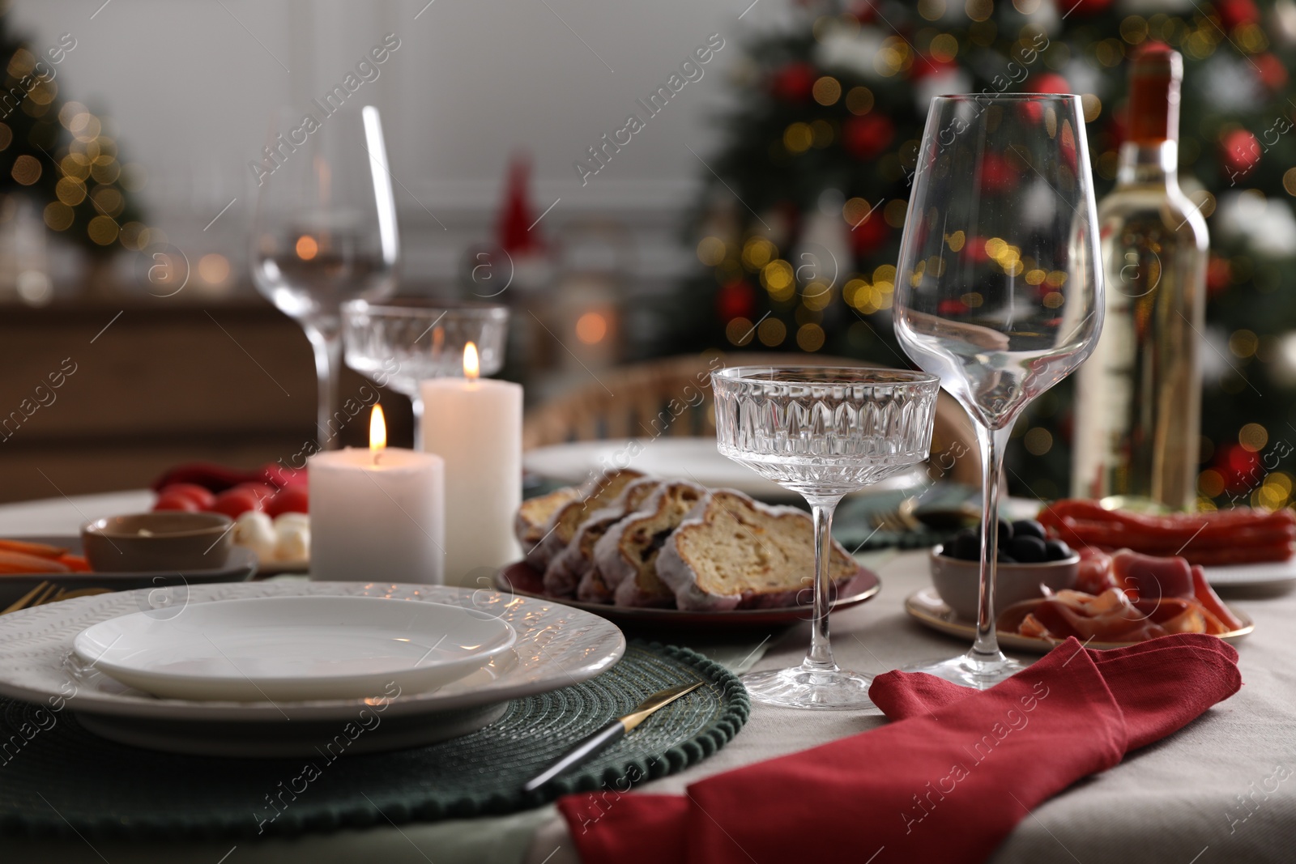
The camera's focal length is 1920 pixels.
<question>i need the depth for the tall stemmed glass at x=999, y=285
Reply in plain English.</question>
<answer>Measured from the camera, the tall stemmed glass at x=999, y=285 is 85.4 cm away.</answer>
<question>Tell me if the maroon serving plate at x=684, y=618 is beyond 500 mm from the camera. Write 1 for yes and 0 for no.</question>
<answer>1</answer>
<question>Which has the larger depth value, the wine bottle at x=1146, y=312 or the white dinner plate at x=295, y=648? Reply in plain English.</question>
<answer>Of the two, the wine bottle at x=1146, y=312 and the white dinner plate at x=295, y=648, the farther is the wine bottle.</answer>
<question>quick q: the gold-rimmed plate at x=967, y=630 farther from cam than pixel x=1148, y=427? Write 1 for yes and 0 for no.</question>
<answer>0</answer>
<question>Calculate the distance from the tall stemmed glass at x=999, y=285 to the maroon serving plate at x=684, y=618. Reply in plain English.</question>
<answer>The actual distance between the tall stemmed glass at x=999, y=285 and the maroon serving plate at x=684, y=618 is close to 21.9 cm.</answer>
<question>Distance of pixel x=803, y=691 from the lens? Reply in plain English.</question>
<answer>From the lens, pixel x=803, y=691 is about 85.2 cm away.</answer>
